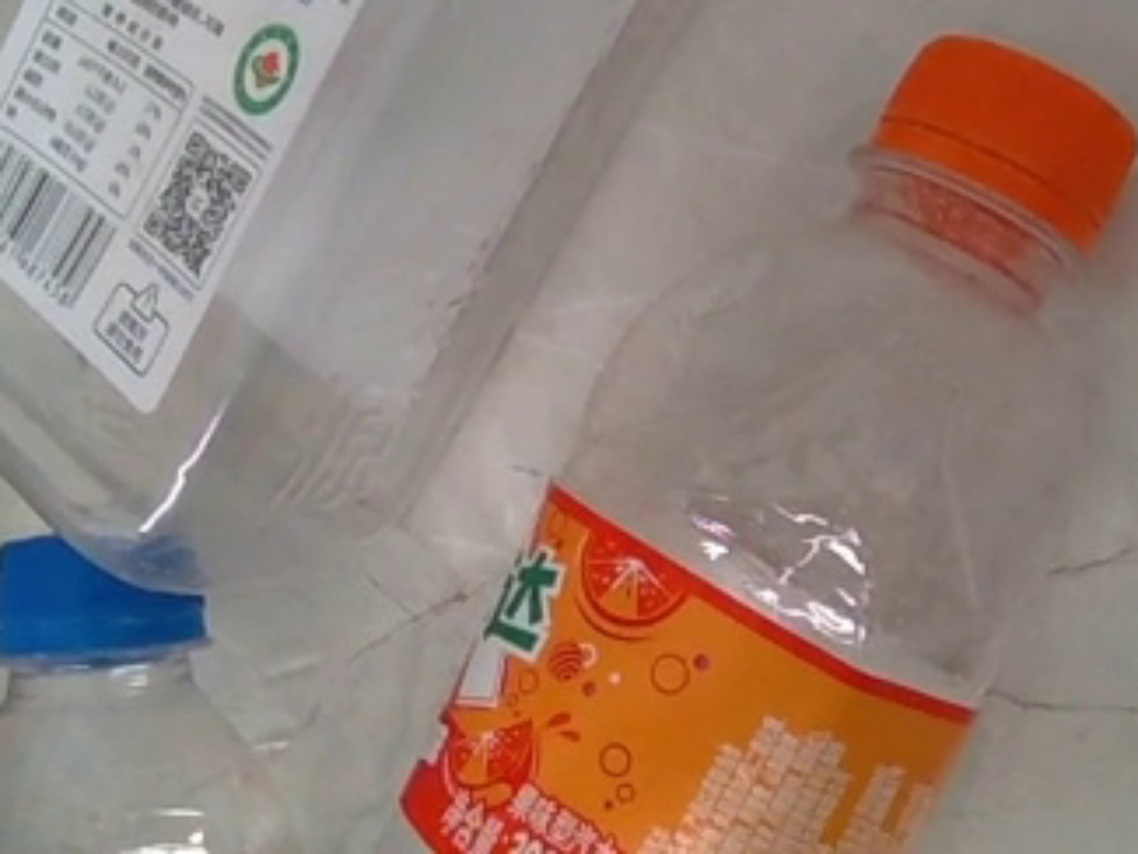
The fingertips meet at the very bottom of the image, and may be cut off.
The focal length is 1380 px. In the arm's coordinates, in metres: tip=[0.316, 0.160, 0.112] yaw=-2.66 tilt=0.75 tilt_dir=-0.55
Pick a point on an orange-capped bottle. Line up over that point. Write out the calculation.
Orange-capped bottle: at (747, 754)
Spot straight below the gripper: (906, 708)
Gap right in the image ~ -0.014 m
Gap up in the image ~ -0.004 m
Image right, in the arm's axes = (cos(yaw), sin(yaw)) = (cos(-2.66), sin(-2.66)) = (-0.886, -0.463)
Image up, in the arm's axes = (-sin(yaw), cos(yaw)) = (0.463, -0.886)
Move = gap right * image right + gap up * image up = -0.014 * (-0.886, -0.463) + (-0.004) * (0.463, -0.886) = (0.011, 0.010) m
Target = tip + move = (0.316, 0.160) + (0.011, 0.010) = (0.327, 0.170) m
Distance to move = sqrt(0.011**2 + 0.010**2) = 0.015 m
Lined up before moving (within 0.02 m)? 0.015 < 0.02, so yes
